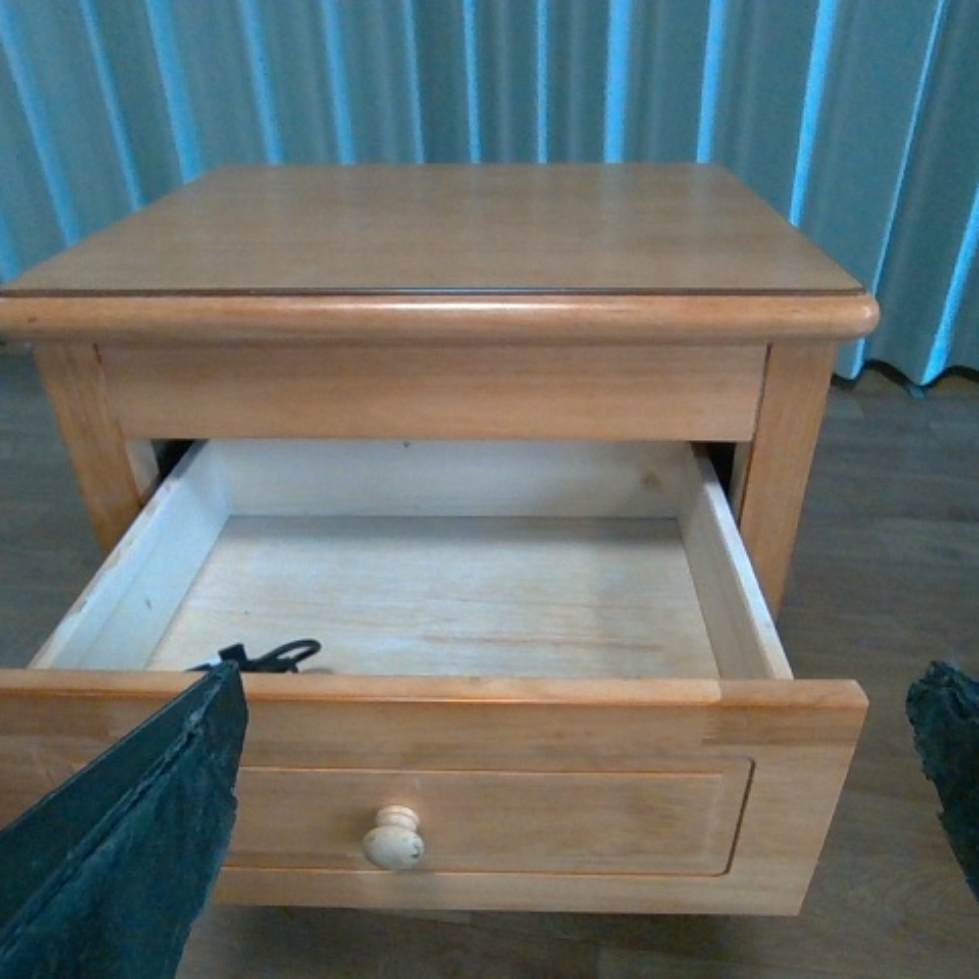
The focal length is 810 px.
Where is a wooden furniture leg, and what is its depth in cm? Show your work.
Pixel: (771, 464)
Edges: (735, 464), (807, 480)
Size in pixels = √((807 - 735)² + (480 - 464)²) = 74 px
True size ≈ 4.4 cm
Depth = focal length × true size / size in pixels = 810 × 4.4 / 74 = 48.2 cm
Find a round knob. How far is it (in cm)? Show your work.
Pixel: (396, 847)
Edges: (393, 806), (393, 869)
Size in pixels = 869 - 806 = 63 px
True size ≈ 2.4 cm
Depth = focal length × true size / size in pixels = 810 × 2.4 / 63 = 30.9 cm
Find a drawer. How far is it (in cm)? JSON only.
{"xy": [623, 774], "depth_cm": 32.7}
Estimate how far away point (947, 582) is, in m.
1.005
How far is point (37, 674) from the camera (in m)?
0.325
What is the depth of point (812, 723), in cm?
30.9
